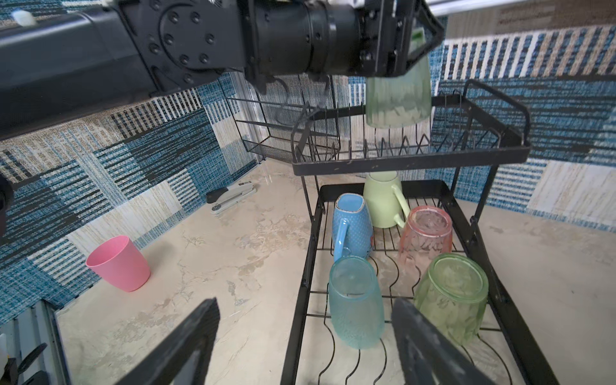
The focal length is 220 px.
Query: which of the blue mug located at (x=353, y=223) and the green tumbler located at (x=453, y=297) does the camera see from farther away
Result: blue mug
Query: Compute the depth of the point at (x=470, y=253) in camera coordinates. [centimeters] Digits only.
Result: 37.4
Query: depth check: the pink cup located at (x=118, y=263) vs the point at (x=526, y=338), which is farther
Result: pink cup located at (x=118, y=263)
Query: how far apart the green tumbler located at (x=453, y=297) and the blue mug located at (x=353, y=223)
[centimeters] Digits only.
Result: 16.5
Query: Is the teal tumbler located at (x=355, y=306) less than 10 centimetres from the camera? (yes/no)
Result: No
Query: Which sits in front relative to the camera, the pink tumbler located at (x=427, y=233) or the point at (x=159, y=169)?
Result: pink tumbler located at (x=427, y=233)
Query: The stapler located at (x=229, y=196) and the point at (x=313, y=27): which of them is farther from the lens?
Result: stapler located at (x=229, y=196)
